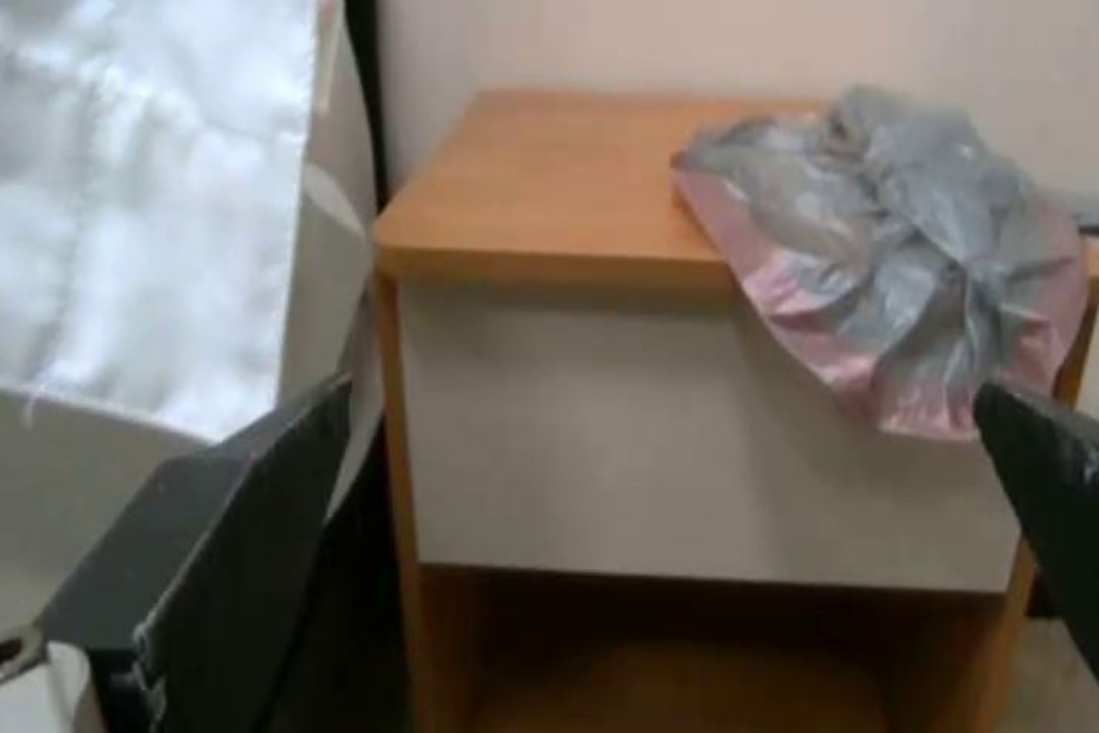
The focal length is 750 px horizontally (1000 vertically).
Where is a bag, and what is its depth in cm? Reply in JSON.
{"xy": [903, 244], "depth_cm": 37.3}
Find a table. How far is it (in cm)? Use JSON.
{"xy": [545, 190], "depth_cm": 46.7}
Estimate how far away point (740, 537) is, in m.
0.456
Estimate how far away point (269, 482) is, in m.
0.096
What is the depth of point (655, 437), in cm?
43.6
